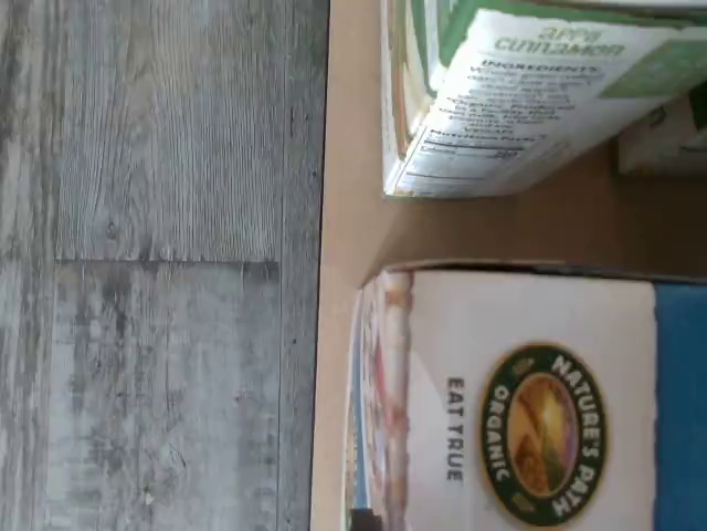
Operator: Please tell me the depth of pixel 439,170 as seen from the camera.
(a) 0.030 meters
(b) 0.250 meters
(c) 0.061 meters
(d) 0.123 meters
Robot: (b) 0.250 meters
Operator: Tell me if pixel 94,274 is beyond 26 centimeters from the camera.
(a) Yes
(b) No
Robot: (a) Yes
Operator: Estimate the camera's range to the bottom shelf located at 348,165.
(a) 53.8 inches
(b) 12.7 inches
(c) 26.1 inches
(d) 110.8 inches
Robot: (b) 12.7 inches
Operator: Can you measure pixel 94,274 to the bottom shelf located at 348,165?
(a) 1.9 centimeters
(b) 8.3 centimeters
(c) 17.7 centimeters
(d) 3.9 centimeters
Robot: (c) 17.7 centimeters
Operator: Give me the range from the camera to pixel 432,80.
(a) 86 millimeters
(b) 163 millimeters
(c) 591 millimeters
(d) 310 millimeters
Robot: (b) 163 millimeters
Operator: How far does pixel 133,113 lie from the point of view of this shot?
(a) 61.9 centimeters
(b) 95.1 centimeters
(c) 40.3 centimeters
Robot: (c) 40.3 centimeters
